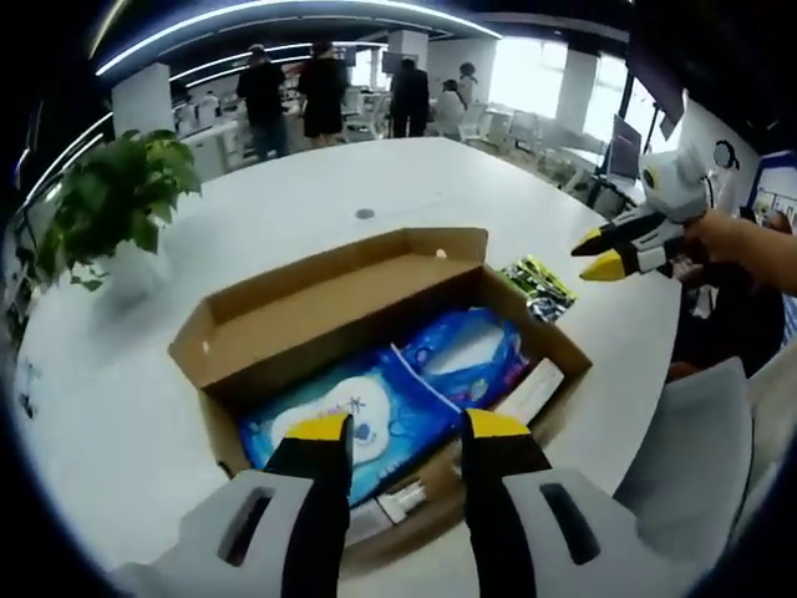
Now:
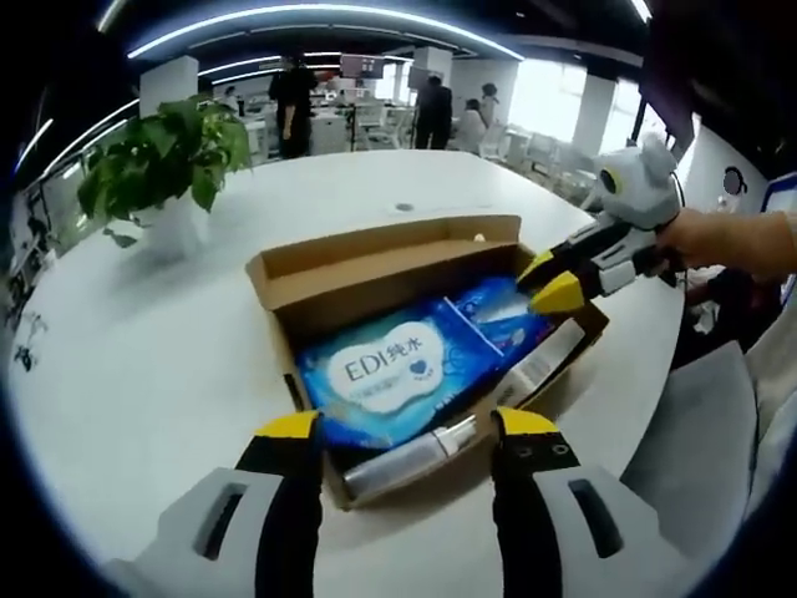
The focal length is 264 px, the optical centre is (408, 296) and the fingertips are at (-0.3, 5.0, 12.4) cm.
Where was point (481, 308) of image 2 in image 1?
[434, 356]
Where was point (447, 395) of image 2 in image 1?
[393, 463]
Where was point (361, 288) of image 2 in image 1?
[297, 349]
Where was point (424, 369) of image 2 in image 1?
[367, 433]
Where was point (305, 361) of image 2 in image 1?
[250, 425]
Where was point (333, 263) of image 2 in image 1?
[284, 297]
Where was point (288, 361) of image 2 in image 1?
[224, 440]
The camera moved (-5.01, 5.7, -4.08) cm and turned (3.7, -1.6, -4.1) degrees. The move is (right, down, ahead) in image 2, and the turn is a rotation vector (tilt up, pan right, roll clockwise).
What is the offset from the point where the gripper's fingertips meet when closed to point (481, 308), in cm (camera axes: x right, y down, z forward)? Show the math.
Match in image 1: (434, 356)
Lens distortion: small
Corrected for the turn = (434, 356) rotated by (-3.7, 1.6, 4.1) degrees = (437, 376)
Parallax in y = 376 − 308 = 68 px
Pixels from centre = 376 − 296 = 80 px
Depth = (focal length × move down − pixels from centre × move ahead) ÷ parallax = (264 × 5.7 − 80 × (-4.08)) ÷ 68 = (1504.8 − (-326.4)) ÷ 68 = 1831.2 ÷ 68 = 26.9 cm
Right of the camera ≈ 7.6 cm
Down from the camera ≈ 1.2 cm
Offset = (right, down, depth) − fingertips = (7.6, 1.2, 26.9) − (-0.3, 5.0, 12.4) = (7.9, -3.8, 14.5) cm
Would the fingertips close on that exact spot? no
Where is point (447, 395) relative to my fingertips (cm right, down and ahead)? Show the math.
Match in image 1: (393, 463)
Lens distortion: too large to triangulate
Estimated depth ≈ 21.2 cm
Right of the camera ≈ 3.3 cm
Down from the camera ≈ 8.4 cm
Offset = (right, down, depth) − fingertips = (3.3, 8.4, 21.2) − (-0.3, 5.0, 12.4) = (3.6, 3.4, 8.8) cm
Would the fingertips close on that exact spot? no
